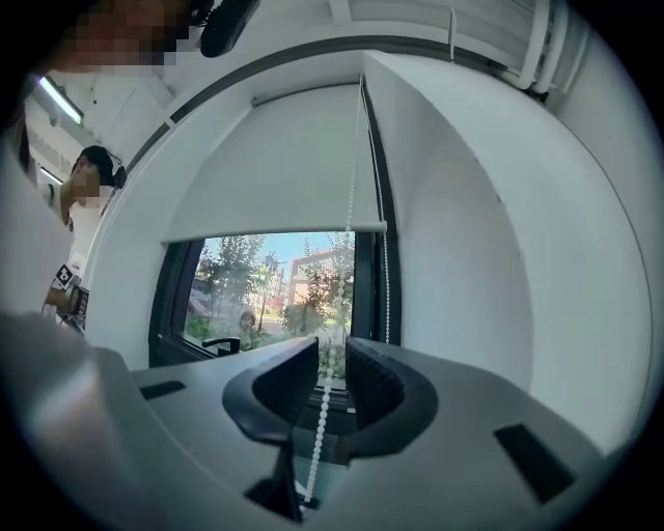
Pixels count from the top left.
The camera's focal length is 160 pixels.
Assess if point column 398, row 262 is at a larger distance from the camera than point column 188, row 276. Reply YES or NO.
NO.

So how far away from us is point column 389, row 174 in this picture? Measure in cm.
33.8 cm.

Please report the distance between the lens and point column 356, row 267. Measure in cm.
32.6 cm.

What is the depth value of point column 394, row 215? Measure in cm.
30.4 cm.

